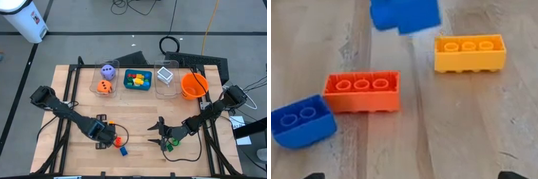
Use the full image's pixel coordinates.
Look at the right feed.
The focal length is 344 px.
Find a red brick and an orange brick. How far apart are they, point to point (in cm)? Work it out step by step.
Red brick: pixel (362, 91), depth ~ 28.8 cm
Orange brick: pixel (469, 54), depth ~ 31.7 cm
Gap across the image ~ 10.5 cm
Depth gap = 31.7 - 28.8 = 2.9 cm
Straight-line distance = sqrt(gap across the image**2 + depth gap**2) = sqrt(10.5**2 + 2.9**2) = 10.9 cm
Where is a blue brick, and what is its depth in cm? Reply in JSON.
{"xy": [299, 122], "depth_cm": 27.2}
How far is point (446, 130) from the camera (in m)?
0.273
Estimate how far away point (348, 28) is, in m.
0.427
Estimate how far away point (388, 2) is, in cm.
29.5
